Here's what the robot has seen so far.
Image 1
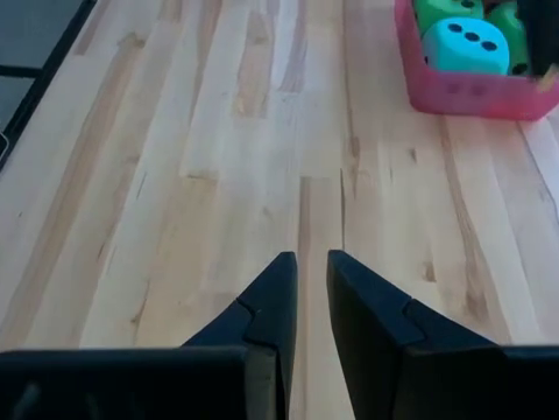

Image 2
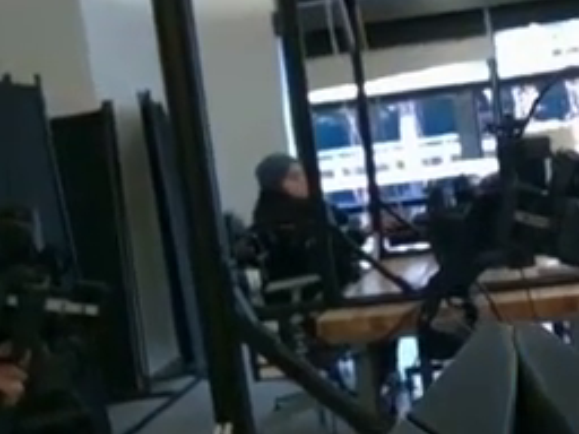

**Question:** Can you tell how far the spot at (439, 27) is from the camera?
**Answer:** 195.6 in.

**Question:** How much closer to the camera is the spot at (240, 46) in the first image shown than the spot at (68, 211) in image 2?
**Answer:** 150.7 in.

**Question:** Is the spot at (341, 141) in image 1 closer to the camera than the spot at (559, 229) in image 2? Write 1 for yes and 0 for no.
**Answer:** 1

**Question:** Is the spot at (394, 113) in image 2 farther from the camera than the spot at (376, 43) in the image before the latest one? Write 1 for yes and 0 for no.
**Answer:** 1

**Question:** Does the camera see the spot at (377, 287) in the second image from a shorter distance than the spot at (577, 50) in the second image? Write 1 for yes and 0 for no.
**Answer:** 1

